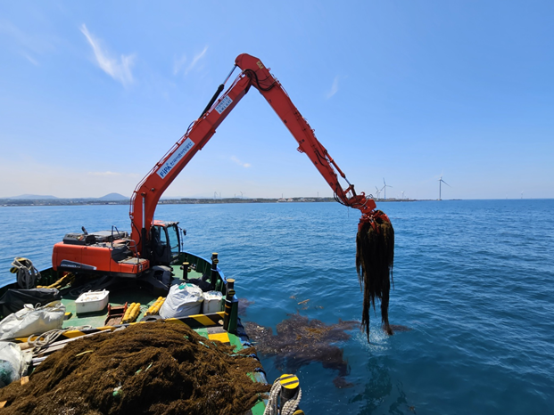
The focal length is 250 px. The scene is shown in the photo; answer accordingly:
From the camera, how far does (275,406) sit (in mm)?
3083

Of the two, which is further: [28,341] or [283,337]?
[283,337]

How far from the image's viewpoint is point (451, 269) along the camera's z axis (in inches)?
612

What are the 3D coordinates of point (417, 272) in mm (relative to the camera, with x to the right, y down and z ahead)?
(8546, 3955, 15476)

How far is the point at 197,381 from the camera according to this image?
3.33m

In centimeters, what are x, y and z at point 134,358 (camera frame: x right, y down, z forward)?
(-180, 191, 319)

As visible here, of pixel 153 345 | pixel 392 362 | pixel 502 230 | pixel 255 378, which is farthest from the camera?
pixel 502 230

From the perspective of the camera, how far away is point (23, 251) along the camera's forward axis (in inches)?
924

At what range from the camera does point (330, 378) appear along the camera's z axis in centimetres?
674

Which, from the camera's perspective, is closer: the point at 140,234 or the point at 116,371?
the point at 116,371

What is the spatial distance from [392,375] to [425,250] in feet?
57.0

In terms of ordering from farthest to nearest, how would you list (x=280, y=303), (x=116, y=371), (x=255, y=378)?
(x=280, y=303), (x=255, y=378), (x=116, y=371)

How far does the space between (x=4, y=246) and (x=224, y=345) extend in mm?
34410

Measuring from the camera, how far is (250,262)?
60.0 ft

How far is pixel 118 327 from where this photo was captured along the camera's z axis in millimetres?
4948

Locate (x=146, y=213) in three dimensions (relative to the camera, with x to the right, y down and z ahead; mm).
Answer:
(-4356, 198, 8476)

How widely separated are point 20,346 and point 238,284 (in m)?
9.89

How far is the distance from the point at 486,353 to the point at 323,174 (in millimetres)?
7086

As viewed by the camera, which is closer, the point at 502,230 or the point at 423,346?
the point at 423,346

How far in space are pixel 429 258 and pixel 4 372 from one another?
21.2 metres

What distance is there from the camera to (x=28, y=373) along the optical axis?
390cm

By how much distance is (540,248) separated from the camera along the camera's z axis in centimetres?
2086

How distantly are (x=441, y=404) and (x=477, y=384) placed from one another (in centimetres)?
134
